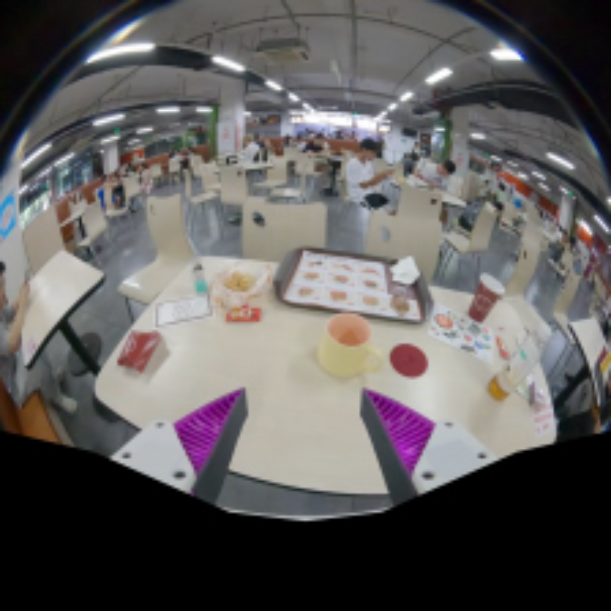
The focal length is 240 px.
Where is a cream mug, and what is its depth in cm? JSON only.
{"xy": [345, 350], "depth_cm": 38.5}
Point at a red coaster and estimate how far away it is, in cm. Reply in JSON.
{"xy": [405, 358], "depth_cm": 47.3}
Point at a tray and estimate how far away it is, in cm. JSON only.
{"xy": [285, 271], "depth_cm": 66.4}
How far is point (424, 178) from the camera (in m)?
2.515
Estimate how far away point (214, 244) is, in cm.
278.0
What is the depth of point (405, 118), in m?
5.303
